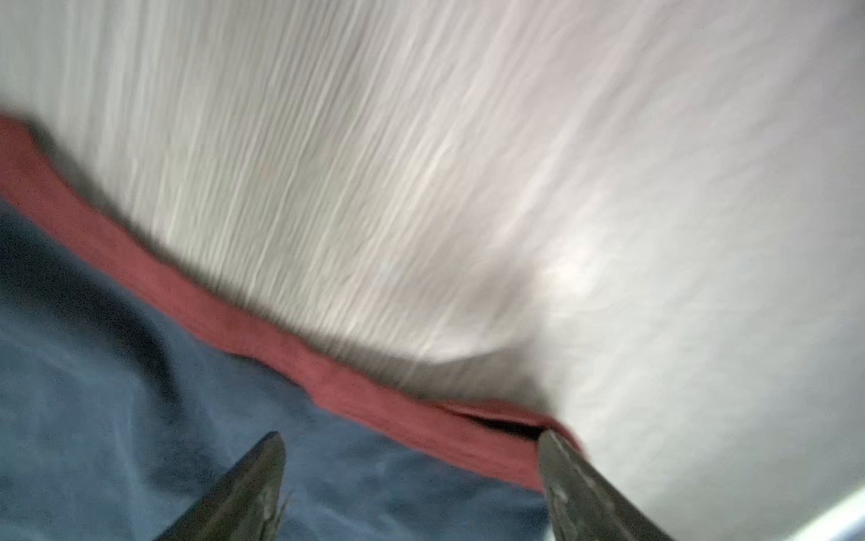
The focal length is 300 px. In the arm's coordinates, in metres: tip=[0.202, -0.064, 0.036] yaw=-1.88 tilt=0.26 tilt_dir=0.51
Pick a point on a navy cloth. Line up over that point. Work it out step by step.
Navy cloth: pixel (133, 412)
Going straight down, the gripper lands at: (428, 388)
Gap right in the picture ~ -0.133 m
Gap up in the picture ~ -0.021 m
Picture right, in the arm's axes = (cos(yaw), sin(yaw)) = (cos(-1.88), sin(-1.88)) = (-0.304, -0.953)
Picture up, in the arm's axes = (-sin(yaw), cos(yaw)) = (0.953, -0.304)
Move = gap right * picture right + gap up * picture up = -0.133 * (-0.304, -0.953) + (-0.021) * (0.953, -0.304) = (0.020, 0.133) m
New position = tip + move = (0.202, -0.064) + (0.020, 0.133) = (0.222, 0.069) m
Length of the move = sqrt(0.020**2 + 0.133**2) = 0.134 m
Lined up before moving (within 0.02 m)? 0.134 >= 0.02, so no
